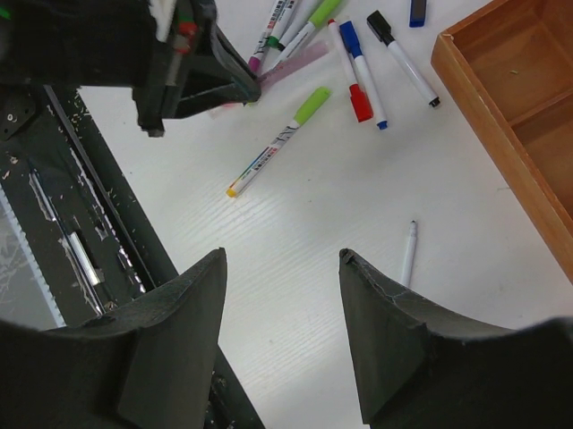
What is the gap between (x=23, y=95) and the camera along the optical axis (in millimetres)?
433

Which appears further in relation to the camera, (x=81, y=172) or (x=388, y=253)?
(x=81, y=172)

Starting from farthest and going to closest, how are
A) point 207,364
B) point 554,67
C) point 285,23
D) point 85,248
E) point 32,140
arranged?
point 32,140 → point 85,248 → point 285,23 → point 554,67 → point 207,364

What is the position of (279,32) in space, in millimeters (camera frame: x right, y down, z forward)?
(-7, -182, 345)

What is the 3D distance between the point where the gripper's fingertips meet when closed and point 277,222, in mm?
195

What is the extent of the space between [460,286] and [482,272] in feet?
0.07

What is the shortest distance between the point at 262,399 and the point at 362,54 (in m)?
0.34

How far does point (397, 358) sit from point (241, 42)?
36.6 cm

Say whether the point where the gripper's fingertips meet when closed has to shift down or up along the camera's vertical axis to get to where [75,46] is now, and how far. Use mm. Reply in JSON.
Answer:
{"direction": "up", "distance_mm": 101}

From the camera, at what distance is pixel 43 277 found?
1.367 feet

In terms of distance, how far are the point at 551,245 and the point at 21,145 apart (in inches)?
22.75

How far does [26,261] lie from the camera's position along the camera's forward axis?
426 mm

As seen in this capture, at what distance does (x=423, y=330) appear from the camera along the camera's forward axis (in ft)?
0.21

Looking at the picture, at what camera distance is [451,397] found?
5.7cm

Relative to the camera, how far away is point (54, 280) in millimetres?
411

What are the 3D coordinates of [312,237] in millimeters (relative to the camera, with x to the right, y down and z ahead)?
(25, 21, 334)

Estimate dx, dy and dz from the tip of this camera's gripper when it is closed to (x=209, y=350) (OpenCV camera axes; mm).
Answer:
(-23, 28, -35)

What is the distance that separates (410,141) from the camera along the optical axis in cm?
31.3

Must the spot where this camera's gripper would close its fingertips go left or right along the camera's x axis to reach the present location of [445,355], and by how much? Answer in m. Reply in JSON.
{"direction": "right", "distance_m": 0.026}

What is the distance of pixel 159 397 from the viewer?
0.07m

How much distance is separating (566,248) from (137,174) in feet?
1.32

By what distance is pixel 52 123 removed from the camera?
429 mm

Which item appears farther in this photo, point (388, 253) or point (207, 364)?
point (388, 253)

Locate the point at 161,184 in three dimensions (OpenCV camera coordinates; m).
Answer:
(-0.137, -0.034, 0.383)

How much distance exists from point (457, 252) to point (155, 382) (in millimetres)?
288

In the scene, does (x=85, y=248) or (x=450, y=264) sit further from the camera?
(x=85, y=248)

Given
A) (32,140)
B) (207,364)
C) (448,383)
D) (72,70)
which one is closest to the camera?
(448,383)
